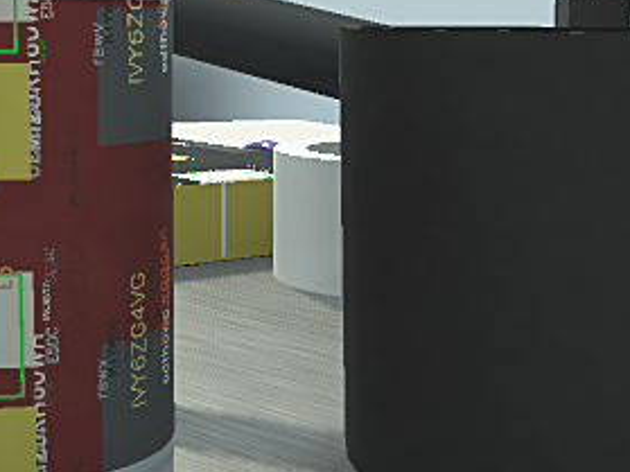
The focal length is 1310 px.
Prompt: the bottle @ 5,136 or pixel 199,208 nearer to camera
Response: The bottle @ 5,136.

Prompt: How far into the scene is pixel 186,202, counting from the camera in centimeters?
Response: 50.9 centimeters.

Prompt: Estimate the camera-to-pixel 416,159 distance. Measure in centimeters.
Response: 24.6 centimeters.

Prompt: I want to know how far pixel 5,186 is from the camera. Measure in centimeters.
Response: 22.3 centimeters.

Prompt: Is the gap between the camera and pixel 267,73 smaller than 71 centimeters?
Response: Yes.

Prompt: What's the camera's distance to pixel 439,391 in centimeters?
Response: 24.8 centimeters.

